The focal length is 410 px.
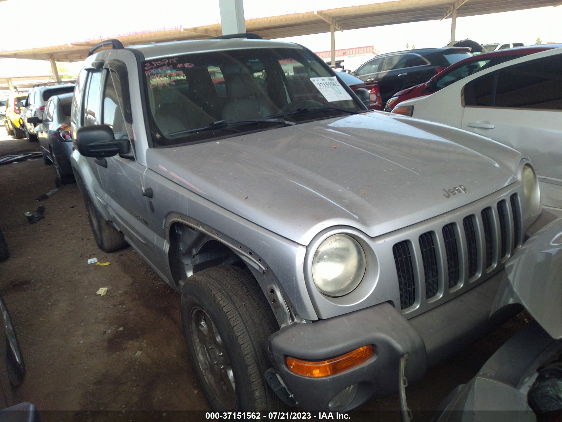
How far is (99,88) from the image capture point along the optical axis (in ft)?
11.1

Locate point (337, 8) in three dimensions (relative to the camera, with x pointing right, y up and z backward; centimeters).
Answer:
(288, 1028, -2106)

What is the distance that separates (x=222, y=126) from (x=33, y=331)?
2244 millimetres

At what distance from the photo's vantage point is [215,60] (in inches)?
116

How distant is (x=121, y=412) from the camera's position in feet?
7.75

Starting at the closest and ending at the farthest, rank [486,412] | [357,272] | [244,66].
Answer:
[486,412] < [357,272] < [244,66]

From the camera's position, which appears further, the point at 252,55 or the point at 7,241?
the point at 7,241

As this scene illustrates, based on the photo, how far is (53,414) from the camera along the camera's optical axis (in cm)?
242

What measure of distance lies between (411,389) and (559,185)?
1.89m

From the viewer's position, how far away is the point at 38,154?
450 inches

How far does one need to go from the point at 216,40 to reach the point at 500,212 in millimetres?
2423

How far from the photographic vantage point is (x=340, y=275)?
1627mm

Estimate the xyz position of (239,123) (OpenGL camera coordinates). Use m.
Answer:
(-0.27, 0.57, -2.72)

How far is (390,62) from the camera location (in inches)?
465

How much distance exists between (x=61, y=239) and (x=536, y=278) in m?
5.26

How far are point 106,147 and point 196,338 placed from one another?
4.27 ft

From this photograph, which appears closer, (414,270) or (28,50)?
(414,270)

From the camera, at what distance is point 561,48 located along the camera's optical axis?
3344mm

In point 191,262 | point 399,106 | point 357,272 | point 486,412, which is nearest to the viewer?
point 486,412

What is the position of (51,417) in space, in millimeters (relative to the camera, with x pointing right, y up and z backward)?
(-1329, -1194, -2395)

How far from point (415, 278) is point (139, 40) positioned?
86.9 ft

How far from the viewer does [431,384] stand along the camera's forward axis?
7.66ft

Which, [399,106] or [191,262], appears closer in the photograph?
[191,262]
